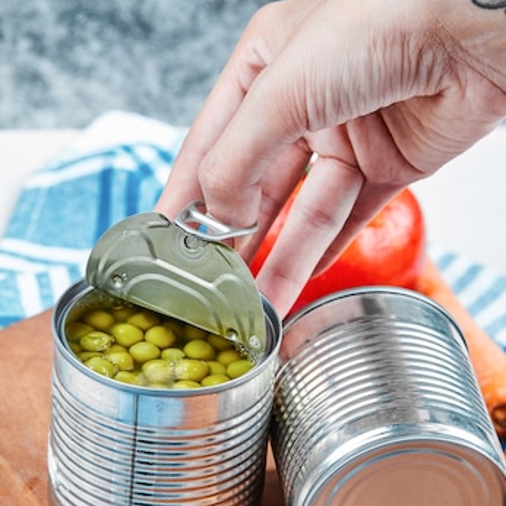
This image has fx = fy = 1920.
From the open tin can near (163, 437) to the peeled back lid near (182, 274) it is 5.1 cm.
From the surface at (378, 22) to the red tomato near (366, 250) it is 17.6 cm.
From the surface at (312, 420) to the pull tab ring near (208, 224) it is 7.1 cm.
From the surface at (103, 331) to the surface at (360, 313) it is 8.3 cm.
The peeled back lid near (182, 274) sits 58.8 cm from the camera.
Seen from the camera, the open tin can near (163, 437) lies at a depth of 57.7 cm.
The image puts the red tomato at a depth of 74.2 cm.
